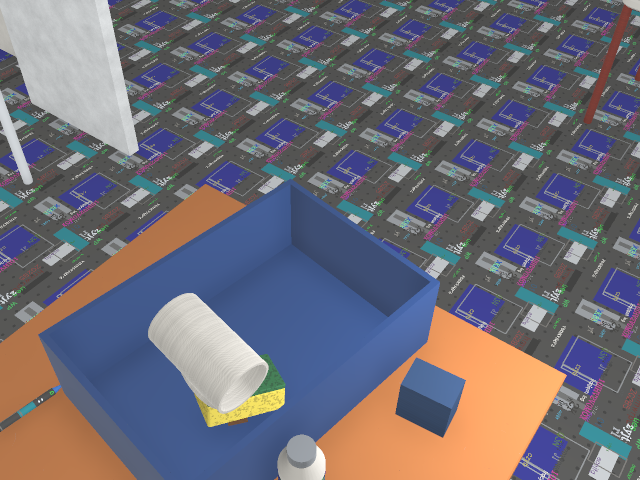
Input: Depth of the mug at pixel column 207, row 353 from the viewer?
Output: The depth is 0.69 metres.
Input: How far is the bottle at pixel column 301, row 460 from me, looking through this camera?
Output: Around 0.69 metres.
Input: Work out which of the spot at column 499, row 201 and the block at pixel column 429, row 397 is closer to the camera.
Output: Pretty sure it's the block at pixel column 429, row 397.
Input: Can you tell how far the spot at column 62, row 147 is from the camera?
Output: 2.27 metres from the camera.
